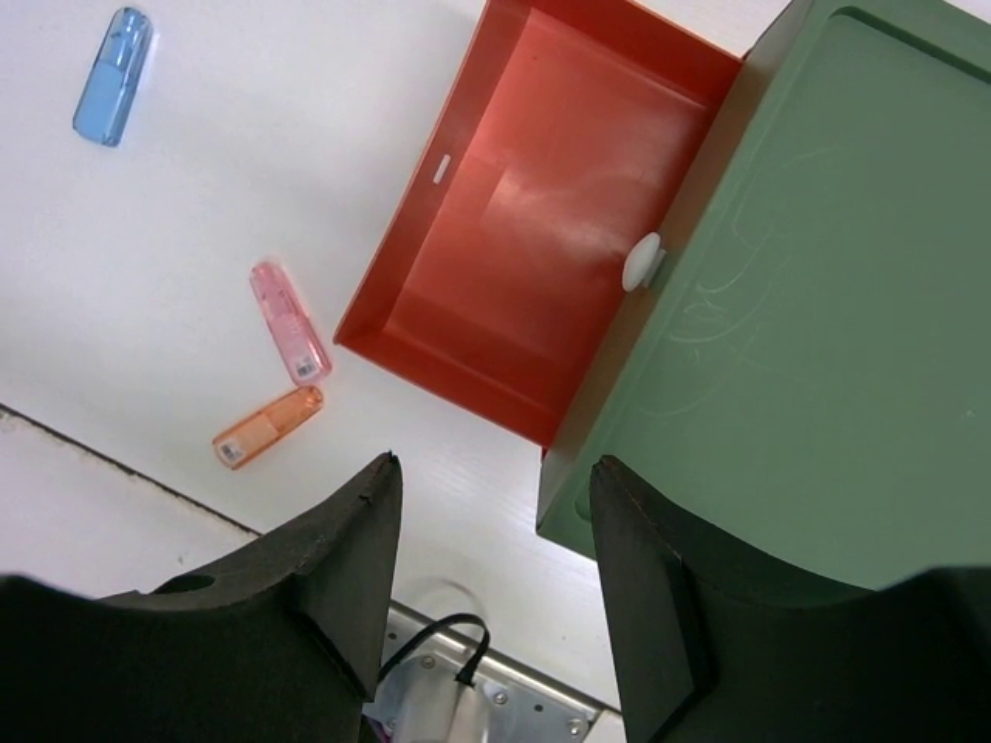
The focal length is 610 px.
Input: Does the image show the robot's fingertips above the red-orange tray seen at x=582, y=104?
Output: Nope.
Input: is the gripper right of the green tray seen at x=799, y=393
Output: Nope.
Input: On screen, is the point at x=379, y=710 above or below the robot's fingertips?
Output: Below.
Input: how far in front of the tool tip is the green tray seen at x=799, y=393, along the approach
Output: Approx. 3.5 centimetres.
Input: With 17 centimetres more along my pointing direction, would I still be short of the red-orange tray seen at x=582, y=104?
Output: Yep.
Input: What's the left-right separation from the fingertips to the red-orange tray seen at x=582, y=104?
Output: Right: 4.3 centimetres.
